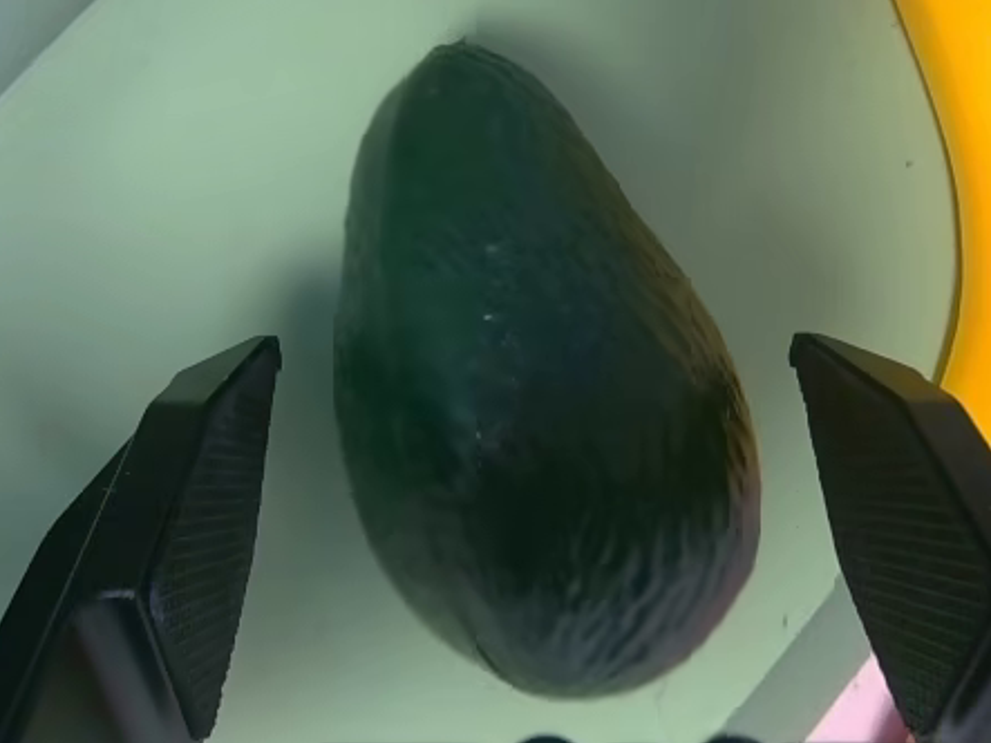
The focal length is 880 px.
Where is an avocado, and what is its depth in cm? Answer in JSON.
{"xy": [544, 415], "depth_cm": 10.8}
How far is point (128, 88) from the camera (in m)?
0.136
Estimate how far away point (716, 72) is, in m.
0.167
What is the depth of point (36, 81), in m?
0.132
